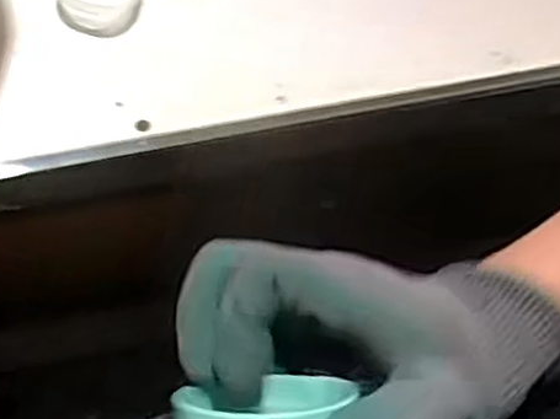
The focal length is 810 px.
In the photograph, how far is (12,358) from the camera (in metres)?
0.90

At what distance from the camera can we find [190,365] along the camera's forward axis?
1.139 ft

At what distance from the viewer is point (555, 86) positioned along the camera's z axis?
0.68m

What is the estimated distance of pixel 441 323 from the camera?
1.191 ft

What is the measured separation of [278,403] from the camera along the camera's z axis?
366 millimetres

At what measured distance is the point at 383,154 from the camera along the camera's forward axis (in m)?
0.70

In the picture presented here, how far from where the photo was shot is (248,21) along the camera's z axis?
25.24 inches

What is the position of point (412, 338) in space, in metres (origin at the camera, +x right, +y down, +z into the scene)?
(0.047, 0.050, 0.345)

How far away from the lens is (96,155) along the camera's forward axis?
1.716ft

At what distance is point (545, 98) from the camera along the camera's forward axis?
69.7 centimetres
